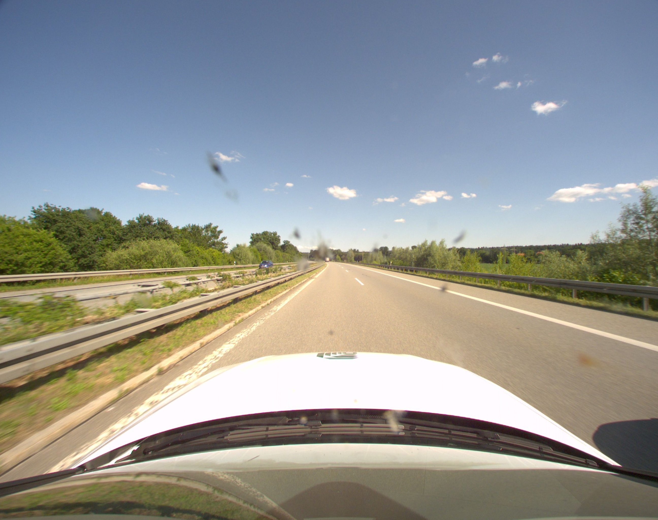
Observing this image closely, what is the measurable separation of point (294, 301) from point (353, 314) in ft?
10.2

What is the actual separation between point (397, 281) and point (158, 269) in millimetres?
21022

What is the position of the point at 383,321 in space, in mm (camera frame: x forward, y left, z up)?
(6162, -1247, -1551)

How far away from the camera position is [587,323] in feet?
18.4

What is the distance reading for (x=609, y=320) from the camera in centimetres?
581

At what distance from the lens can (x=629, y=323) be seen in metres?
5.56

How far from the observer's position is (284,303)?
889 cm

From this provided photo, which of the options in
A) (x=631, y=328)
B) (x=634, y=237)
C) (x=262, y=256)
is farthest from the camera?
(x=262, y=256)

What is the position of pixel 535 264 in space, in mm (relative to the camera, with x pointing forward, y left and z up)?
(20278, -16580, -530)

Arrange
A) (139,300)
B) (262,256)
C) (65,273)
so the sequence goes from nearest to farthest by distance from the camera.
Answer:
1. (139,300)
2. (65,273)
3. (262,256)

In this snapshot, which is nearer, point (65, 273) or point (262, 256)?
point (65, 273)

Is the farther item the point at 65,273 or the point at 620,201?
the point at 65,273

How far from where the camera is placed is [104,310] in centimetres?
401

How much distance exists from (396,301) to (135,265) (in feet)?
94.5

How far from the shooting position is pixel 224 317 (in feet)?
20.2

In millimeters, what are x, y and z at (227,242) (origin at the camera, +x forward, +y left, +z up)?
(66591, 28588, 4224)

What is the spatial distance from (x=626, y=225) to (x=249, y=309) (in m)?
16.0

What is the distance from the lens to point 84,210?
153 feet

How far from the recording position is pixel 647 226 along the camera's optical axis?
1079 centimetres

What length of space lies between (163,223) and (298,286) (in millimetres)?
44996

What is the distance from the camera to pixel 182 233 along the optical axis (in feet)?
224

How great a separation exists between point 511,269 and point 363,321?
21.8 meters

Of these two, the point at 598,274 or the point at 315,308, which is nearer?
the point at 315,308
